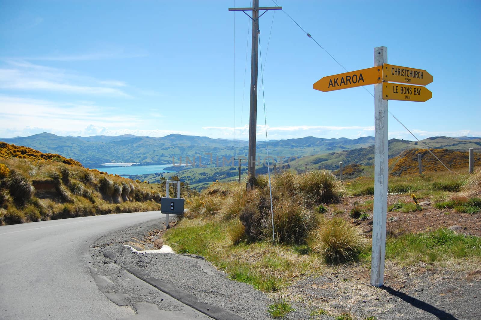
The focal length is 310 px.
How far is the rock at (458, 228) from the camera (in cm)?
606.6
